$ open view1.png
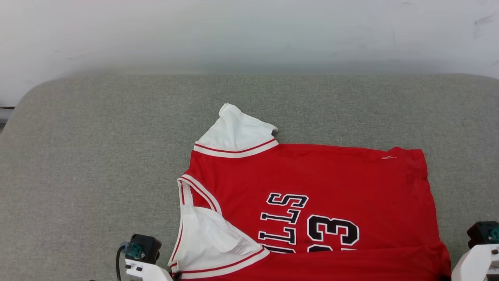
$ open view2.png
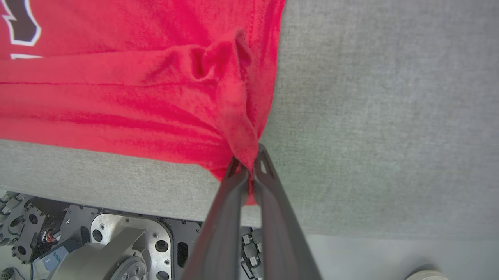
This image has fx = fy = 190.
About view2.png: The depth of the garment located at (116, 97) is 11 centimetres.
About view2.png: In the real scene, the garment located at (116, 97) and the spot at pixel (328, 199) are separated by 15 centimetres, point to point.
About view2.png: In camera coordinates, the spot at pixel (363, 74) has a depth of 10 centimetres.
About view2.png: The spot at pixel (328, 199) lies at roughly 12 centimetres from the camera.
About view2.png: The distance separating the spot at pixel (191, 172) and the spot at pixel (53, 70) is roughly 10 centimetres.
